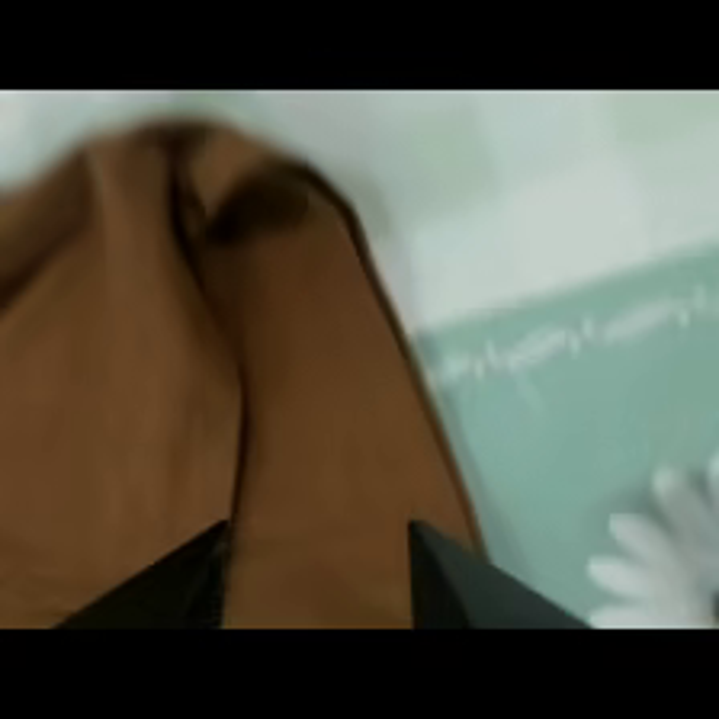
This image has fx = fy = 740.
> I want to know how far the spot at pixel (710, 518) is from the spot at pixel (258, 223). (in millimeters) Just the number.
208
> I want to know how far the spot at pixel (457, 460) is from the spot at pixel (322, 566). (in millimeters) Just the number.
77
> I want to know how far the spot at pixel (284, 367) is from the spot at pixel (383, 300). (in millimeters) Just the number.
52
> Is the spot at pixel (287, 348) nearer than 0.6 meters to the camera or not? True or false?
true
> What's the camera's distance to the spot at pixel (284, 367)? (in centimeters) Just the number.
31.8
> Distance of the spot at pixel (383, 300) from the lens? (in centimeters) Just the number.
30.4
